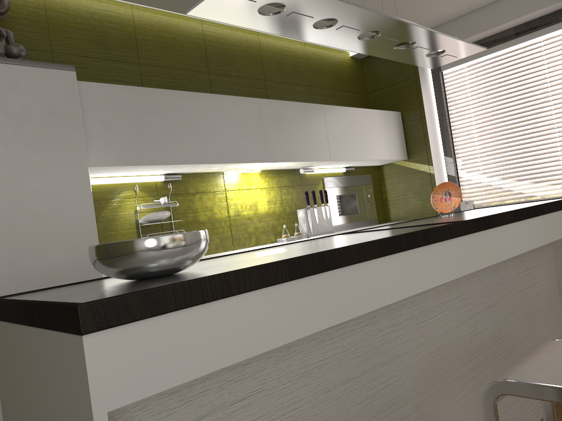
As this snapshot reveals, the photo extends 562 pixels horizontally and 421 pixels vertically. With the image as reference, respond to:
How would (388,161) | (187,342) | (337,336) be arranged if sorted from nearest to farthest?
(187,342), (337,336), (388,161)

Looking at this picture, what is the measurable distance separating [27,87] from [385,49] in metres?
1.64

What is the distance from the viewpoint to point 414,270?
5.10ft

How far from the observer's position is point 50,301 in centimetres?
97

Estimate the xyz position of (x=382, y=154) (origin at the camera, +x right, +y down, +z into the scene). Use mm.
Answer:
(858, -470, 4104)

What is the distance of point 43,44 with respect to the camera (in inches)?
104

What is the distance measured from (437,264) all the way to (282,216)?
6.91ft

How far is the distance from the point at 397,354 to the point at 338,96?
298cm

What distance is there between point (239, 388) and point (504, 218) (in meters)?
1.38

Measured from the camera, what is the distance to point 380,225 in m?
4.25

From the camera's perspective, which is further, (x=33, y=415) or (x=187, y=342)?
(x=33, y=415)

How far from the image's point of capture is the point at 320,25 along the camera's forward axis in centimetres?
369

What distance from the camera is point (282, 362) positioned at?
4.61ft

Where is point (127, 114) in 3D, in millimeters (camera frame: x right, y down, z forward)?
(-806, -506, 2559)

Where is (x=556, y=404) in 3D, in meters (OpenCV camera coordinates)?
(1.54, 1.09, 2.72)

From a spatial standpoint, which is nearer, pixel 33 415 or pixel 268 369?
pixel 33 415

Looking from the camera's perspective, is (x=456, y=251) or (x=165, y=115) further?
(x=165, y=115)

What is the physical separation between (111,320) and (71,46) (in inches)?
92.5

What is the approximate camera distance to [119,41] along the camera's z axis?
2.94m

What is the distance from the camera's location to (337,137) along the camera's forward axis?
3.72 m

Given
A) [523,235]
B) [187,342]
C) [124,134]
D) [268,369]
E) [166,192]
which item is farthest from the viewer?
[166,192]

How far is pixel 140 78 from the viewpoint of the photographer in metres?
3.01

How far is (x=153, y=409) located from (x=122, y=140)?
1708 millimetres
